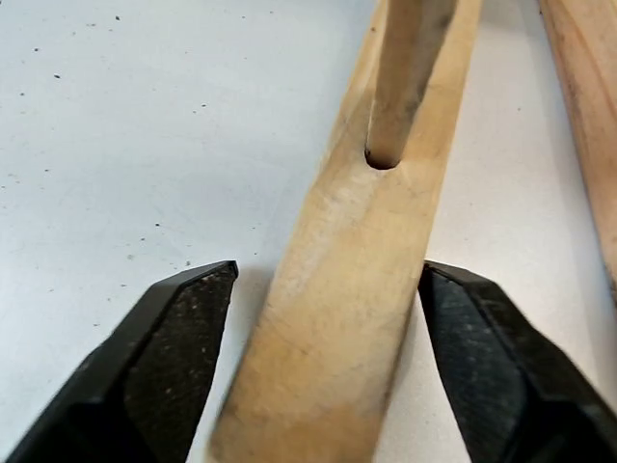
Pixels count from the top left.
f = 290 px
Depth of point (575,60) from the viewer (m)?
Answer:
0.138m
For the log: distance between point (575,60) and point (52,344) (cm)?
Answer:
24.9cm
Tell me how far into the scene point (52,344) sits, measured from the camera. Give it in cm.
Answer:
9.9cm
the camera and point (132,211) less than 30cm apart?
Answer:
yes
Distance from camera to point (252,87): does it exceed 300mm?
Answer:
no
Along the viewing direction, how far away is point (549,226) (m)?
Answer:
0.126m
